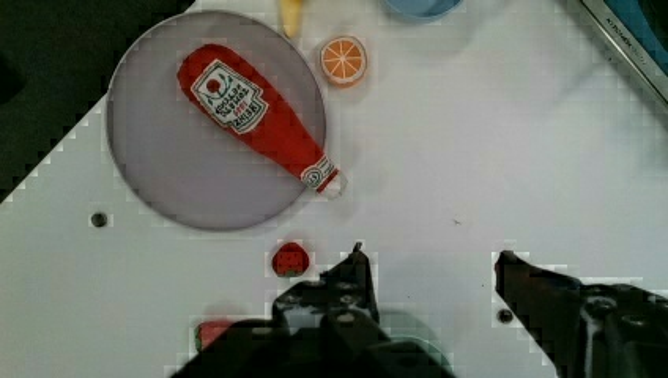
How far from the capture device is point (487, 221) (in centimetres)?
58.3

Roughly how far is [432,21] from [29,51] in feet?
3.372

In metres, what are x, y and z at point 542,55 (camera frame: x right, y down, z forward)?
(0.244, -0.155, 0.592)

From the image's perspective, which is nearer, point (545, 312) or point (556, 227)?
point (545, 312)

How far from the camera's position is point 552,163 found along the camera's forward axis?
1.932 feet

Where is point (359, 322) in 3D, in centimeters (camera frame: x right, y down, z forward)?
(0.4, 3.1, 10.9)

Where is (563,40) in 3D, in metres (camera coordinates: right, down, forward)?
(0.270, -0.175, 0.593)

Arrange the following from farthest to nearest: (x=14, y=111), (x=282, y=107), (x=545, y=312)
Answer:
(x=14, y=111)
(x=282, y=107)
(x=545, y=312)

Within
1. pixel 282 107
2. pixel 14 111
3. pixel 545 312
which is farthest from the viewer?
pixel 14 111

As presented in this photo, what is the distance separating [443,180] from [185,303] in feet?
1.106

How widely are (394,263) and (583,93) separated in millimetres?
309

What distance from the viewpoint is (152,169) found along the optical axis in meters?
0.556

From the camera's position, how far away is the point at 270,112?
0.532 m

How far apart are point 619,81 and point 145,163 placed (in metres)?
0.572

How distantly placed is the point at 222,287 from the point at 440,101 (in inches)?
13.37

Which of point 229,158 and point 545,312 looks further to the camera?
point 229,158

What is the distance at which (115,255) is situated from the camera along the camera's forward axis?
0.567 metres

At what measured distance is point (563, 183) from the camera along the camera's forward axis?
0.588m

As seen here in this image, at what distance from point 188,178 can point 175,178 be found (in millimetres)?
14

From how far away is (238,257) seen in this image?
572 mm

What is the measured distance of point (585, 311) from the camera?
0.128 meters

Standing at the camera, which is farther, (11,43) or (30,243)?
(11,43)

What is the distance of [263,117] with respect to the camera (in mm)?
531
